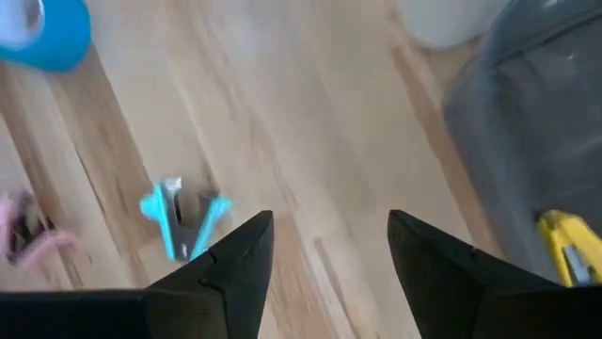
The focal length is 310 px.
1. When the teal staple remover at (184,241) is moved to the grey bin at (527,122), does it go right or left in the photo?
right
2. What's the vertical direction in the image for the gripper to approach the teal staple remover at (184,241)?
down
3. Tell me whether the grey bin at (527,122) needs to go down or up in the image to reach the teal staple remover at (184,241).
down
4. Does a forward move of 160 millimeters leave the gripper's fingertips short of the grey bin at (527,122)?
No
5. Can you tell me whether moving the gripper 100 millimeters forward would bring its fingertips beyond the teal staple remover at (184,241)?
Yes
